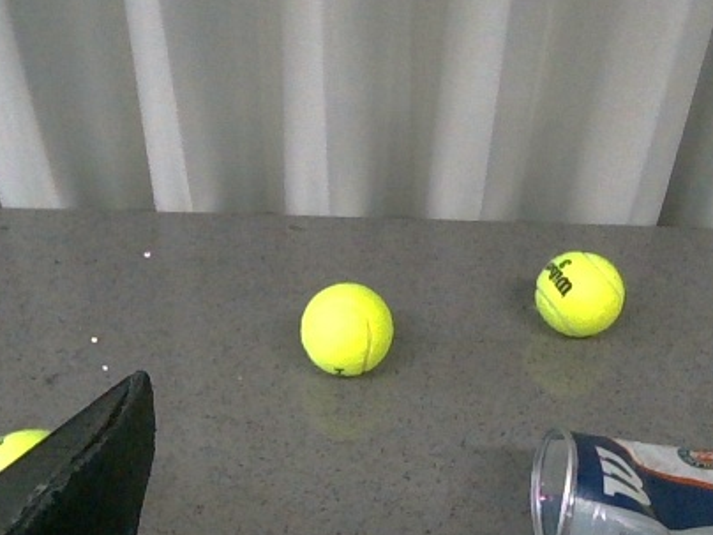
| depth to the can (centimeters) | 36.8 |
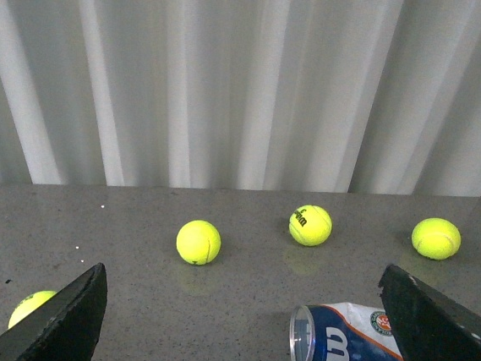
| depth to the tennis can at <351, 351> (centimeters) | 33.0 |
